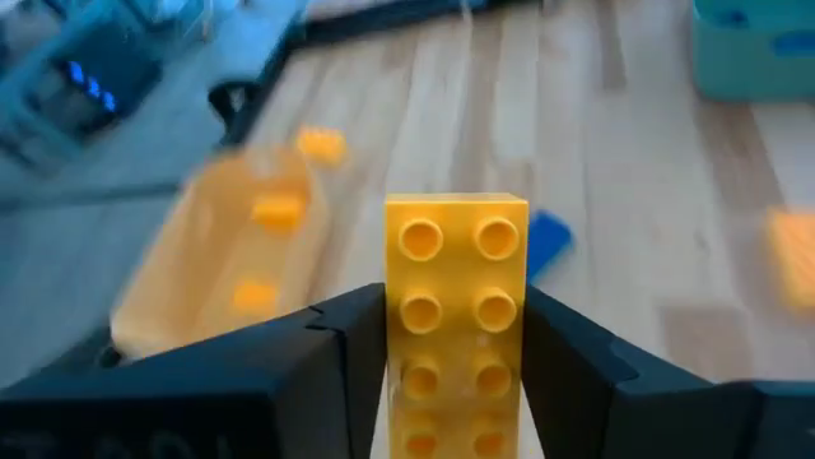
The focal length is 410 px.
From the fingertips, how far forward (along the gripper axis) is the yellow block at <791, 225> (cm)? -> The yellow block at <791, 225> is 15.5 cm ahead.
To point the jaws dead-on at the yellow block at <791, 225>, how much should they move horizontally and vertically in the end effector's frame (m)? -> It's 0.236 m to the right and 0.030 m down.
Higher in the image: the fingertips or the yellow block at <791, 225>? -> In the image, the yellow block at <791, 225> appears higher than the fingertips.
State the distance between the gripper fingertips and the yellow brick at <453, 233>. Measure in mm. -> Looks like 25 mm.
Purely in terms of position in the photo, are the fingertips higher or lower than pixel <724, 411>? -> The fingertips are higher in the photo.
